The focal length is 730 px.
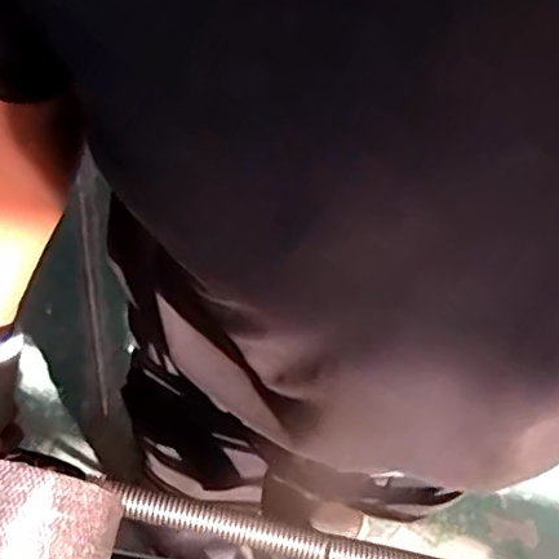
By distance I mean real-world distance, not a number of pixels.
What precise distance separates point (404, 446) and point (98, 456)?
1.16m

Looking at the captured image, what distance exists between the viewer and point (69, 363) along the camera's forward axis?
1.41 m

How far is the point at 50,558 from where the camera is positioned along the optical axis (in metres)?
0.22

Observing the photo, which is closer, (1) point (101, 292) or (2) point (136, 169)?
(2) point (136, 169)

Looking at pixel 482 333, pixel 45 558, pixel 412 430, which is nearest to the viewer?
pixel 45 558

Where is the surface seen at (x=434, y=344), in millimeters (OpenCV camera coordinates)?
(60, 25, 281)

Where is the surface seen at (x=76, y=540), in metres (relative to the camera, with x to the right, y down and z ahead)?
(-0.064, 0.082, 0.227)

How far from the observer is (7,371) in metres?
0.58

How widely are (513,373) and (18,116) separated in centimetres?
32.3

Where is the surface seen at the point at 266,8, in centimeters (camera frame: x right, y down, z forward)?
(-0.5, -10.4, 29.0)

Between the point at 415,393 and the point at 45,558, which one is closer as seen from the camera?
the point at 45,558

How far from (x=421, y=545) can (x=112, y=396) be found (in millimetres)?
658

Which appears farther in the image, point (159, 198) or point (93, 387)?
point (93, 387)

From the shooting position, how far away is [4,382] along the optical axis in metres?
0.58

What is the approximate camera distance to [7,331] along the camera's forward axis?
1.869 ft

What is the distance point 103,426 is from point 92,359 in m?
0.13

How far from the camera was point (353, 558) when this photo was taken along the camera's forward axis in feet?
1.10

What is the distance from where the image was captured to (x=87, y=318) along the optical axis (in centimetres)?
144.0

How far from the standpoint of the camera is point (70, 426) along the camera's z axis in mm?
1389

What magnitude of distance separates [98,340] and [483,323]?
1.27 m

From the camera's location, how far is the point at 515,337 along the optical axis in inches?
10.51

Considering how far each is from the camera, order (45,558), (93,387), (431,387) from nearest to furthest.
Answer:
1. (45,558)
2. (431,387)
3. (93,387)

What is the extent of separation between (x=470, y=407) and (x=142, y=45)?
7.63 inches
